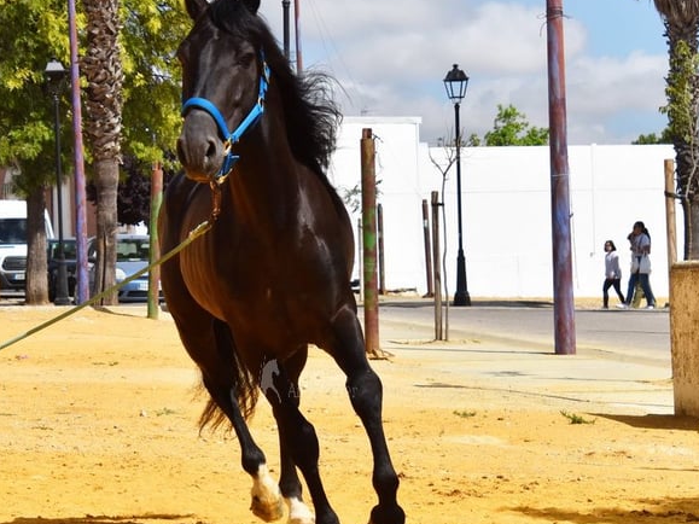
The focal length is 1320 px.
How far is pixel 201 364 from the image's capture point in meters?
7.95

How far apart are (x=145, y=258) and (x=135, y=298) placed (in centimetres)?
122

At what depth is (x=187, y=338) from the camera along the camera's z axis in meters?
7.96

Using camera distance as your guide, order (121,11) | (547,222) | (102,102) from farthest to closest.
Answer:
(547,222), (121,11), (102,102)

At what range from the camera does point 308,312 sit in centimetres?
577

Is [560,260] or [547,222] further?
[547,222]

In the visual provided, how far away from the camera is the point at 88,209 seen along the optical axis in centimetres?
7349

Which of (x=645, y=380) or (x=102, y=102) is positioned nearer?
(x=645, y=380)

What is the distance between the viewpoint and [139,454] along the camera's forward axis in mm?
9219

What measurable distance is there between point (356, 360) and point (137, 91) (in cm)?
3362

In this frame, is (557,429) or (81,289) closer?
(557,429)

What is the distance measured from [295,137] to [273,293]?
0.80 m

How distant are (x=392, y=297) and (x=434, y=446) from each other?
34.9 meters

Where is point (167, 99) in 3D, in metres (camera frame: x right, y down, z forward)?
(-5.34, -4.75, 38.73)

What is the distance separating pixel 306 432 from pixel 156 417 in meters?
5.42

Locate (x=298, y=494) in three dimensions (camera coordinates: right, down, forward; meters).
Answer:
(-0.26, 1.21, 6.87)

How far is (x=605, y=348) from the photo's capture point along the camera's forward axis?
753 inches

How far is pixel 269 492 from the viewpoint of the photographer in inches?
267

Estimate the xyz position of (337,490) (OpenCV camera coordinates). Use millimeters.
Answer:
(-72, 1360, 7841)

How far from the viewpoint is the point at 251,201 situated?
5.77 m

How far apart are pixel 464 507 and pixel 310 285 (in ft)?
6.96

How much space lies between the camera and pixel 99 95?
1148 inches

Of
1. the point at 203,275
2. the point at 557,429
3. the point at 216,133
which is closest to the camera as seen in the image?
the point at 216,133
